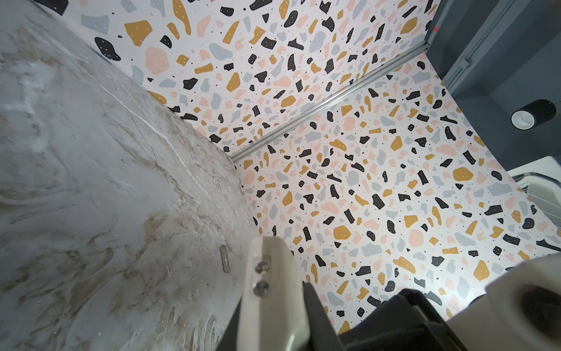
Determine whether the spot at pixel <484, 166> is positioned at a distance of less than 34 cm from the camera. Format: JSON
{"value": false}
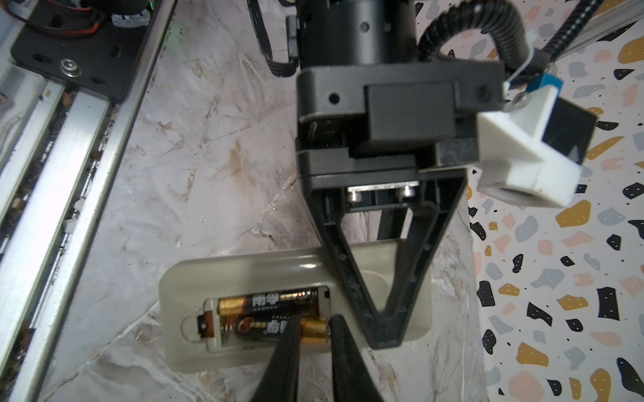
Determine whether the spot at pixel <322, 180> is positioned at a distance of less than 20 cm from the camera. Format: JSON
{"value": true}
